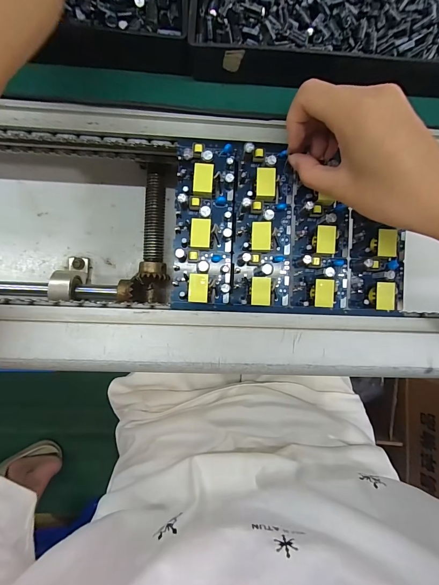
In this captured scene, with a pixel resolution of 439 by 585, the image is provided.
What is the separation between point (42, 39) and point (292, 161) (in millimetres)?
165

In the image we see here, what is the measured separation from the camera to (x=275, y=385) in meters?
0.394

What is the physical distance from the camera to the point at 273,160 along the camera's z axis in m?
0.235

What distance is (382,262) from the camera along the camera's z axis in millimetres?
258

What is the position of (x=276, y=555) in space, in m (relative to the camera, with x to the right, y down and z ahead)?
(0.040, 0.187, 0.217)

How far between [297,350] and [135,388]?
0.824ft

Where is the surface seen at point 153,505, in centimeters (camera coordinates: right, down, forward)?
(-7.3, 23.4, 33.6)

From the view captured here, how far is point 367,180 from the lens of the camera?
0.614 ft

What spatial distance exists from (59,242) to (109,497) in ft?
1.027

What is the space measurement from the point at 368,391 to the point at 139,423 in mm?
650

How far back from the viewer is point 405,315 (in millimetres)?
259

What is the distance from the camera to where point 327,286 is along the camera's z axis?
0.237 meters

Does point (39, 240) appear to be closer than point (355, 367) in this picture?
No

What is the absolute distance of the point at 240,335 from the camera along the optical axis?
237 mm

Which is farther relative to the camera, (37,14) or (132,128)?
(132,128)

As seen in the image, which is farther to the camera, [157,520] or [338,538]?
[157,520]

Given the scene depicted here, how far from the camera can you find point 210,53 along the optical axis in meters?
0.228

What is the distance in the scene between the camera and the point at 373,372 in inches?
9.58

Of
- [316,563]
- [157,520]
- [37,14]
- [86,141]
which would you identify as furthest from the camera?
[157,520]

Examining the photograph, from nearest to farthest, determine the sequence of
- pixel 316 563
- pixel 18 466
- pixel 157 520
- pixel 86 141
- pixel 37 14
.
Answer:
pixel 37 14
pixel 316 563
pixel 86 141
pixel 157 520
pixel 18 466

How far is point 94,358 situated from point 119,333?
26 millimetres

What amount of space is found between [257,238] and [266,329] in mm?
72

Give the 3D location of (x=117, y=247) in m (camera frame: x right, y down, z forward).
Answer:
(-0.116, -0.051, 0.346)
